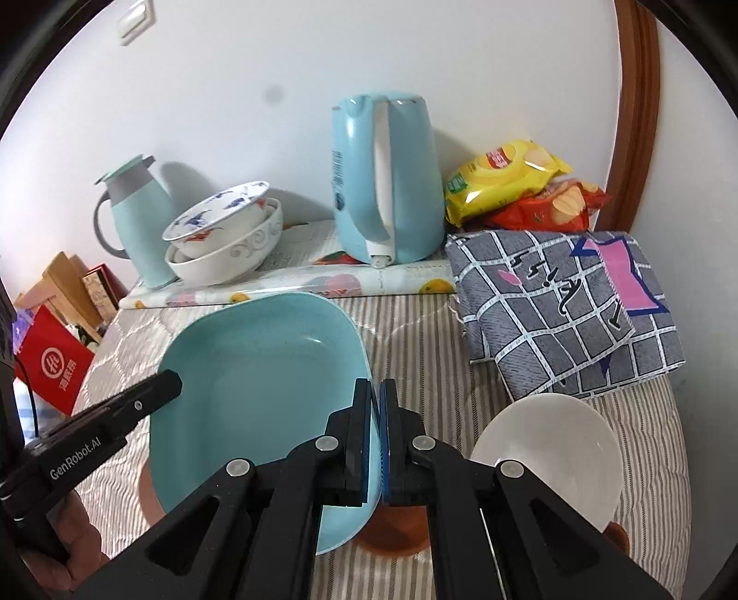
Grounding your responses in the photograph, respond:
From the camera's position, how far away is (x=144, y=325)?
1.207 feet

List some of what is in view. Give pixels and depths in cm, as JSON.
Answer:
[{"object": "brown plate", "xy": [392, 531], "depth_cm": 16.3}]

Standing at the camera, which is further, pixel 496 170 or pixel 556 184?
pixel 496 170

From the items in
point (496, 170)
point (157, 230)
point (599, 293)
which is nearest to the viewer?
point (599, 293)

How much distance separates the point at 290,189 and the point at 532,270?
15.41 inches

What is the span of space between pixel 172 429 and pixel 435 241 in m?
0.332

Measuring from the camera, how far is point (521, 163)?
0.289m

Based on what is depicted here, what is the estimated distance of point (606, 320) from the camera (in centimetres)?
22.2

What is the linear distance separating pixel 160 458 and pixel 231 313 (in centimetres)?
10.3

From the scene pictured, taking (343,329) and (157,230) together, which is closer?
(343,329)

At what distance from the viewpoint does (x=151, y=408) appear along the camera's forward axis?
119mm

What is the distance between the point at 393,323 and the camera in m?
0.304

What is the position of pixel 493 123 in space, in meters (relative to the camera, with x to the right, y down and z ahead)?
(0.180, -0.289, 0.331)

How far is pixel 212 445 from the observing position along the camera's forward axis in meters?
0.144

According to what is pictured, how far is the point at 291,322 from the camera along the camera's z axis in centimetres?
16.9

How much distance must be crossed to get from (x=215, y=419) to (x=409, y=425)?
0.450ft

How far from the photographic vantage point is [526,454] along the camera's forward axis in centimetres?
18.3

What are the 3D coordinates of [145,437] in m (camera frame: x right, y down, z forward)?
(-0.281, 0.151, 0.238)
